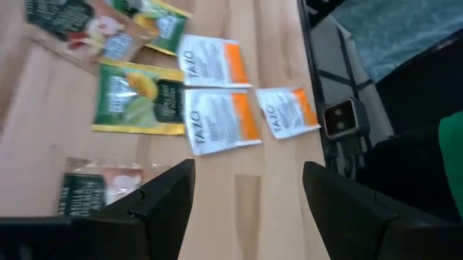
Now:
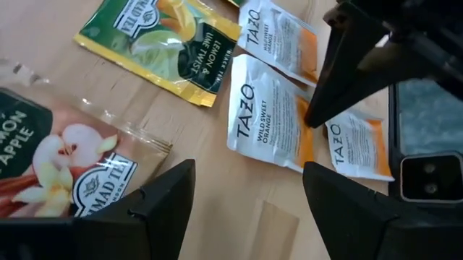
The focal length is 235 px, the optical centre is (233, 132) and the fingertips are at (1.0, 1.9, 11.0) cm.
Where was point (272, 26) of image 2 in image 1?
[203, 56]
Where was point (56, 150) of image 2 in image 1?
[114, 194]
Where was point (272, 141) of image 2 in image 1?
[222, 136]
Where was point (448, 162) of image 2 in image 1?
[346, 105]
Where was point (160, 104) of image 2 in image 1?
[154, 144]
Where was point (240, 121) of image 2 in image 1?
[196, 136]
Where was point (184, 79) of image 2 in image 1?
[162, 122]
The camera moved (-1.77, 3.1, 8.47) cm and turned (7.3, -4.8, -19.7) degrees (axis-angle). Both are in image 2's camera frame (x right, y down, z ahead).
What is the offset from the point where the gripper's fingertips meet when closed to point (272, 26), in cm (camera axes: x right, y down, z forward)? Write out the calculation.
Same point in image 1: (203, 56)
Lens distortion: small
Without the rotation = (203, 56) rotated by (-7.3, 4.8, 19.7) degrees = (244, 85)
Disparity in y = 85 - 26 = 59 px
Pixels from centre = 85 - 132 = -47 px
Depth = (focal length * move down - pixels from centre * move ahead) / disparity = (235 * 3.1 - (-47) * 8.47) / 59 = (728.5 - (-398.09)) / 59 = 1126.59 / 59 = 19.1 cm
Right of the camera = (x - centre x) * depth / focal length = (272 - 233) * 19.1 / 235 = 3.2 cm
Down from the camera = (y - centre y) * depth / focal length = (26 - 132) * 19.1 / 235 = -8.6 cm
Offset = (right, down, depth) - fingertips = (3.2, -8.6, 19.1) - (1.0, 1.9, 11.0) = (2.2, -10.5, 8.1) cm
Would closing now pinch that exact spot? no
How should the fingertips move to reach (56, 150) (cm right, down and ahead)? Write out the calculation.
Same point in image 1: (114, 194)
Lens distortion: small
Without the rotation = (114, 194) rotated by (-7.3, 4.8, 19.7) degrees = (116, 183)
Disparity in x = 116 - 56 = 60 px
Pixels from centre = 116 - 233 = -117 px
Depth = (focal length * move right - pixels from centre * move ahead) / disparity = (235 * (-1.77) - (-117) * 8.47) / 60 = (-415.95 - (-990.99)) / 60 = 575.04 / 60 = 9.6 cm
Right of the camera = (x - centre x) * depth / focal length = (56 - 233) * 9.6 / 235 = -7.2 cm
Down from the camera = (y - centre y) * depth / focal length = (150 - 132) * 9.6 / 235 = 0.7 cm
Offset = (right, down, depth) - fingertips = (-7.2, 0.7, 9.6) - (1.0, 1.9, 11.0) = (-8.2, -1.2, -1.4) cm
Would closing now pinch that exact spot? no
